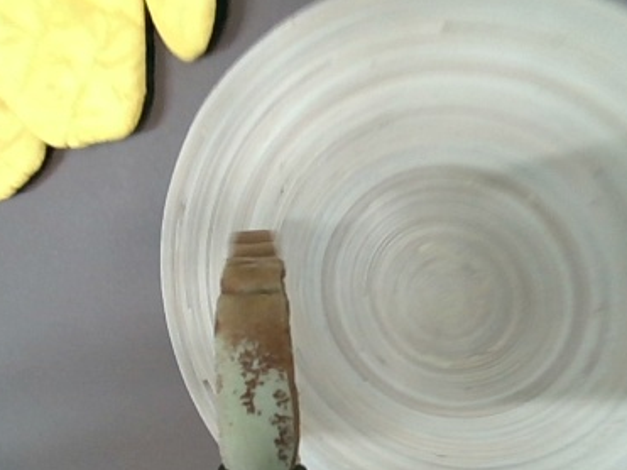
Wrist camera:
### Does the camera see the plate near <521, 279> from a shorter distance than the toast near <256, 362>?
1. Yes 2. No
2. No

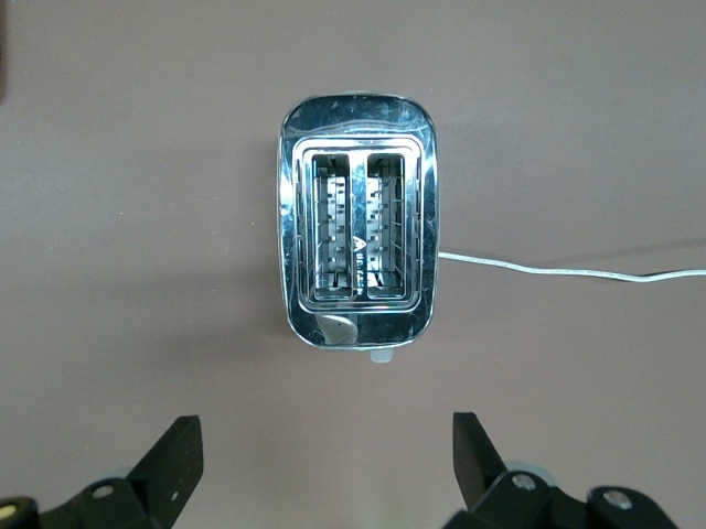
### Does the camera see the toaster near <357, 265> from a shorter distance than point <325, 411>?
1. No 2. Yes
2. Yes

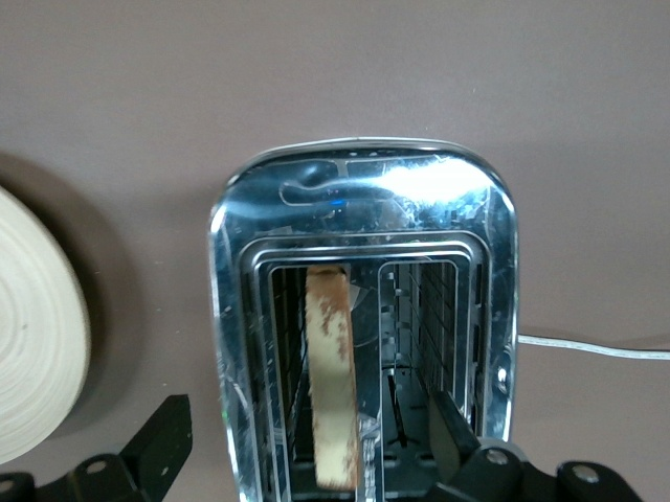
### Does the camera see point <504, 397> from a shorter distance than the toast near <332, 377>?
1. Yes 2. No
2. No

